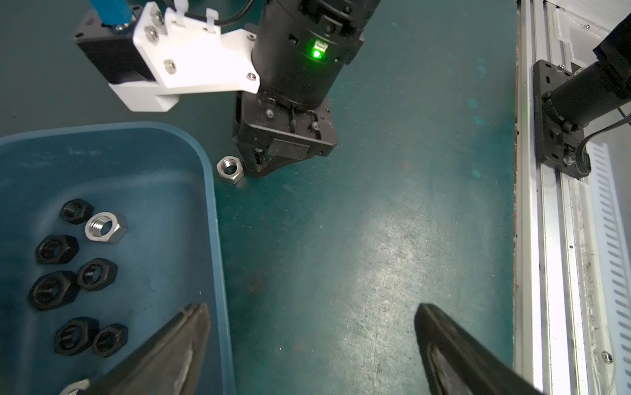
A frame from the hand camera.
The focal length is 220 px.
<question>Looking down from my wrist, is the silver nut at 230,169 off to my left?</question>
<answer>yes</answer>
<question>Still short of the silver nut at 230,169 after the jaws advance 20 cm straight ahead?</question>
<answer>no</answer>
